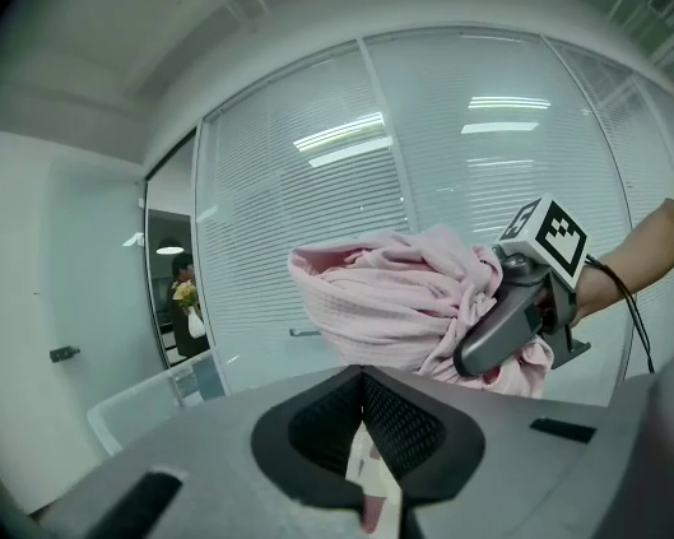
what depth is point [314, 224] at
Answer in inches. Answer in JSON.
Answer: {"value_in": 29.2}
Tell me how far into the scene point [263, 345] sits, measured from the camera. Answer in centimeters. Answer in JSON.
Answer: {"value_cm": 84.5}
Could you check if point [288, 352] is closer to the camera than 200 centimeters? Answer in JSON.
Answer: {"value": true}
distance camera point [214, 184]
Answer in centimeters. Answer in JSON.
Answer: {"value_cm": 92.9}
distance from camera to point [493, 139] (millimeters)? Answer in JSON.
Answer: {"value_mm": 497}
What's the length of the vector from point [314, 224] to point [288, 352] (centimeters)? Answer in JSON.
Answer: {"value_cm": 55.1}
